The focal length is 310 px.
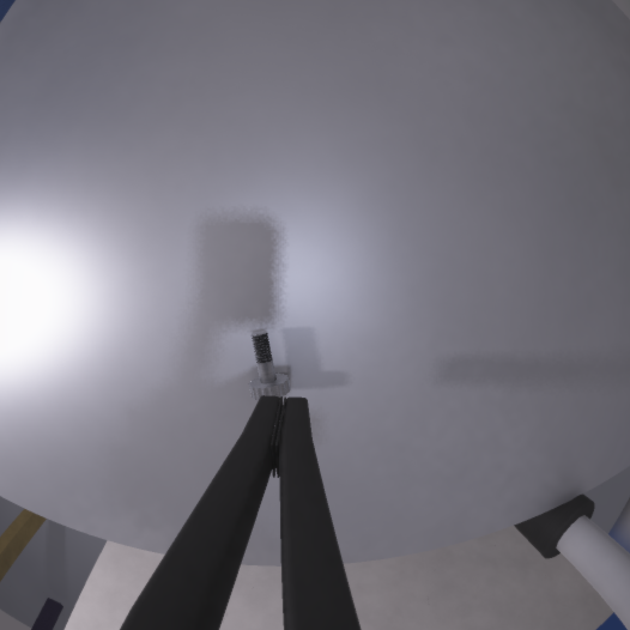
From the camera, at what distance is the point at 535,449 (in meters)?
0.187

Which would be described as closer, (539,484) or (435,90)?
(435,90)

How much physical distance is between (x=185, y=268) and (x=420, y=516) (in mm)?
222

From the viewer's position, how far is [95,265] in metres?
0.130

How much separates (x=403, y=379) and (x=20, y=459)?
27.8 centimetres

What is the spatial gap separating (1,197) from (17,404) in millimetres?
138

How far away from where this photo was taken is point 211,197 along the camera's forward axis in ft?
0.441

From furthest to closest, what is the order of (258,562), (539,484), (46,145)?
(539,484)
(258,562)
(46,145)

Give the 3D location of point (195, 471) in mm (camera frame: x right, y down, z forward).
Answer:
(-69, 90, 151)

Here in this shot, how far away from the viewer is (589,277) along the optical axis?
174mm

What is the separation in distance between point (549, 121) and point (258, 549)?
0.382 m

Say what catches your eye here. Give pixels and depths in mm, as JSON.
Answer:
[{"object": "bolt", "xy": [266, 370], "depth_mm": 135}]

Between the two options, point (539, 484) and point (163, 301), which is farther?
point (539, 484)

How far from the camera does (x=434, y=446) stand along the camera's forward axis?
169 millimetres

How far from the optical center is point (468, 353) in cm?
16.4

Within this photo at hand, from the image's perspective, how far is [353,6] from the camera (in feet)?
0.413

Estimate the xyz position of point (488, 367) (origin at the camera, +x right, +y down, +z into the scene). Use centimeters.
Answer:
(10.8, 3.2, 16.7)

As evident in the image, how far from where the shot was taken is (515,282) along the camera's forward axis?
16.3cm
